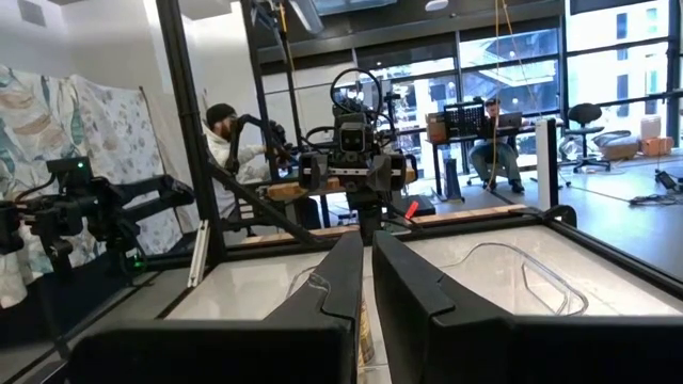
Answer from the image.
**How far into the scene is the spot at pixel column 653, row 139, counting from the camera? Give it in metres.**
3.98 m

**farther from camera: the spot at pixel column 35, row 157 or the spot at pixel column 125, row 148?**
the spot at pixel column 125, row 148

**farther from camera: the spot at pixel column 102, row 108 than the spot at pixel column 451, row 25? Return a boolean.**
false

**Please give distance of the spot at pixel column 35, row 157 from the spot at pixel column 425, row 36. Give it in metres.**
3.90 m

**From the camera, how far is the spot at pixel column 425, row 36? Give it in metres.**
4.16 m

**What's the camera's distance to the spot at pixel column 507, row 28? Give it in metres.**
4.10 m

